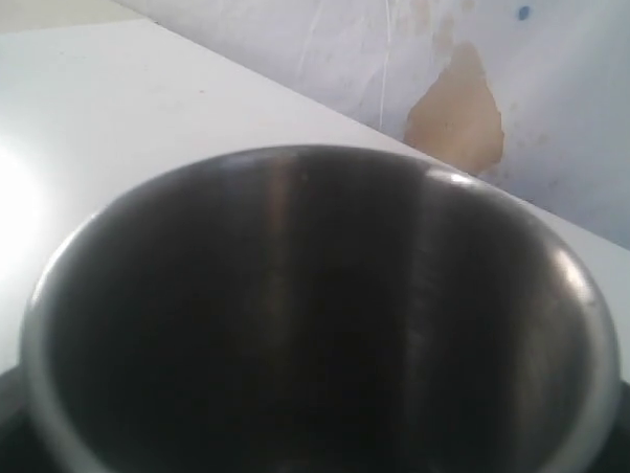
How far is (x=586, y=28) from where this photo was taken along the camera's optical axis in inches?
15.72

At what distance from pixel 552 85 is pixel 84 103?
49.1 cm

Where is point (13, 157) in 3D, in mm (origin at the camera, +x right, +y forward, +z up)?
(-276, 468, 72)

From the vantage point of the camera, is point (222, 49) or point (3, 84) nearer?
point (3, 84)

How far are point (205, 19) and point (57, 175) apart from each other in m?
0.450

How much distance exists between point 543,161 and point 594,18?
0.407 feet

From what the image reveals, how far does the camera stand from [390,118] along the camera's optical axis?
22.81 inches

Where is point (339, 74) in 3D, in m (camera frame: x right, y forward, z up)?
(0.030, 0.617, 0.196)

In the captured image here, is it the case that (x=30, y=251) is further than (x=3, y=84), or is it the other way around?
(x=3, y=84)

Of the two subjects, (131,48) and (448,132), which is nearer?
(448,132)

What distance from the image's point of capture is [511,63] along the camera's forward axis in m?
0.455

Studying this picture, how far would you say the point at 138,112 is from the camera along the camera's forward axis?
567 mm

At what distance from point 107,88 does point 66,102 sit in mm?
59

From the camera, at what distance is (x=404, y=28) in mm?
526

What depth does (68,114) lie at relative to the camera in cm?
55.7

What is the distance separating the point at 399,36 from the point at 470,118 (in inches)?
4.63

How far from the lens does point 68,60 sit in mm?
718

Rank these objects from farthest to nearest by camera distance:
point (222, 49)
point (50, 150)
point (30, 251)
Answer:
1. point (222, 49)
2. point (50, 150)
3. point (30, 251)

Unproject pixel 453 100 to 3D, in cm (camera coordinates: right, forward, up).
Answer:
(13.8, 51.1, 13.5)

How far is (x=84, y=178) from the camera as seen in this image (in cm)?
43.6

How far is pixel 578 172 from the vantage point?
0.447 metres

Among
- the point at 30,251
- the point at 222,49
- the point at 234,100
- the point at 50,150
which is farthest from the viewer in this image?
the point at 222,49

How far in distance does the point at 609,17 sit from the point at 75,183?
1.439ft
